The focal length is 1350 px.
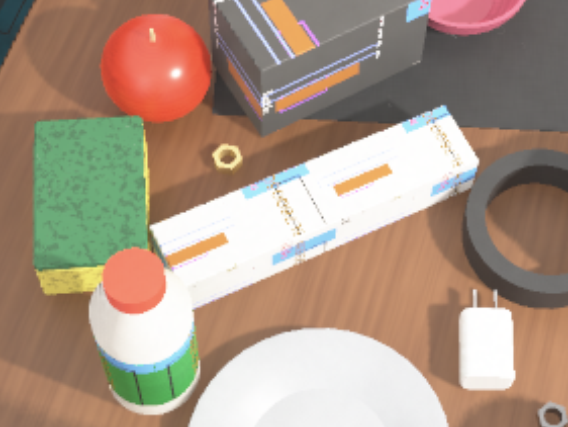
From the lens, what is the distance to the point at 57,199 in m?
0.802

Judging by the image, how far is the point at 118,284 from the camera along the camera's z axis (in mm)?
677

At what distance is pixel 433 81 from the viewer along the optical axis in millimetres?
888

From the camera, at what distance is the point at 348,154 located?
821 mm

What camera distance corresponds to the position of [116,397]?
0.785 meters

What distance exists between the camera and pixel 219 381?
77.6 centimetres
